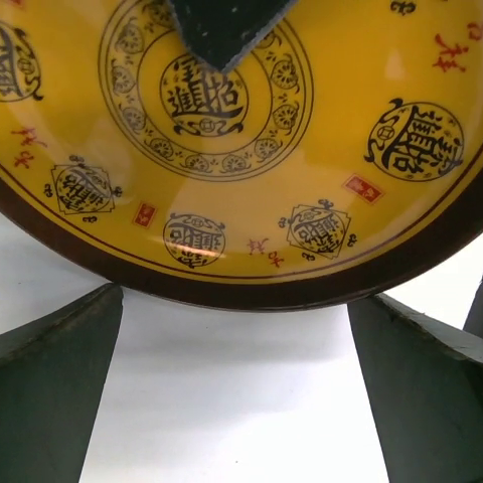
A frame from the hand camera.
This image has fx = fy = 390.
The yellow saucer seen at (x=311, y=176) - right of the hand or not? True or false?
True.
